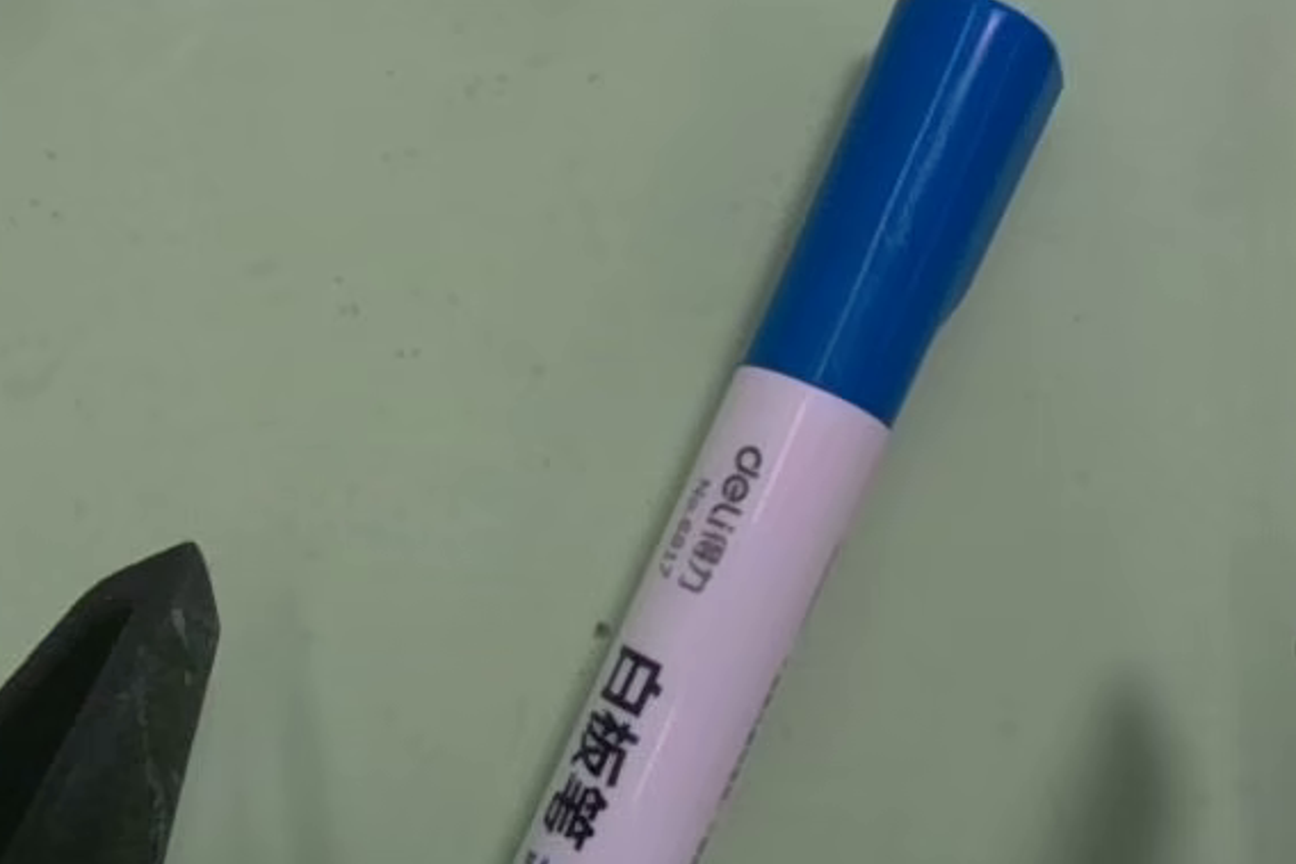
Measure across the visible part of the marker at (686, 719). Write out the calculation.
Real size ~ 1.5 cm
Endpoints: (598, 680), (748, 747)
Apparent size = sqrt((748 - 598)**2 + (747 - 680)**2) = 164 px
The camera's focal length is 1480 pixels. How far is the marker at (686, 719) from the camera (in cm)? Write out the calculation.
Depth = focal length * real size / apparent size = 1480 * 1.5 / 164 = 13.5 cm
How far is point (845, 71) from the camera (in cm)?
14.4
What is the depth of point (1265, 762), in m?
0.150
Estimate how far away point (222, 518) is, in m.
0.145
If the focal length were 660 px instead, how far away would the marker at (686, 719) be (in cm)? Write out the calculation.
Depth = focal length * real size / apparent size = 660 * 1.5 / 164 = 6.0 cm
